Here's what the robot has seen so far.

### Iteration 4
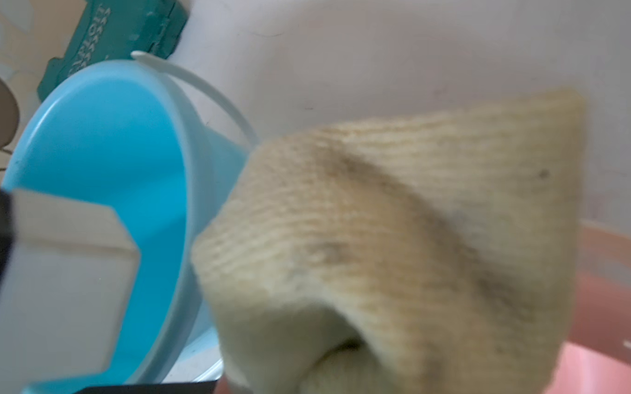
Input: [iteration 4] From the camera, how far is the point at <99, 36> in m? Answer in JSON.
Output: {"answer_m": 0.492}
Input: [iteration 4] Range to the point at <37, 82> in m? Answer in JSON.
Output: {"answer_m": 0.567}

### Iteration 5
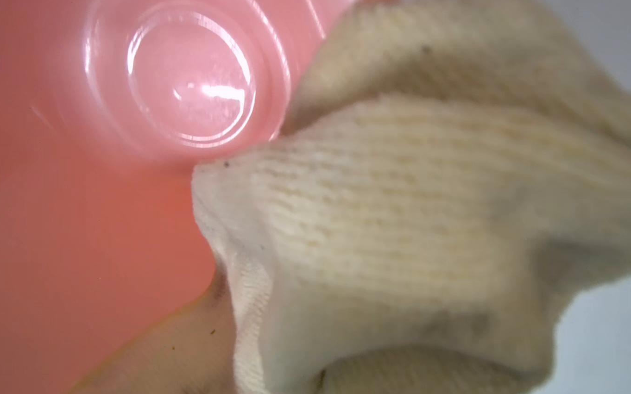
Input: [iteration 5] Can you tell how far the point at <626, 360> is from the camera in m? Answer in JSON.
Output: {"answer_m": 0.245}
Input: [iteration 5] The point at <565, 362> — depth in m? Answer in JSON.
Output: {"answer_m": 0.250}
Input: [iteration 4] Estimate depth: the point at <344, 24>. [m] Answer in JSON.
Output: {"answer_m": 0.359}
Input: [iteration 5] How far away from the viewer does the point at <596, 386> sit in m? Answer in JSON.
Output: {"answer_m": 0.248}
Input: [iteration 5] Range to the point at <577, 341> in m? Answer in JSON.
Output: {"answer_m": 0.248}
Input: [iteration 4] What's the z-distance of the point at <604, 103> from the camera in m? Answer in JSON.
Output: {"answer_m": 0.243}
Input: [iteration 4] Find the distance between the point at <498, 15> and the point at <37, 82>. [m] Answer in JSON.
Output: {"answer_m": 0.709}
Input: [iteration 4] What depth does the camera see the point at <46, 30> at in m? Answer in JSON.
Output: {"answer_m": 0.565}
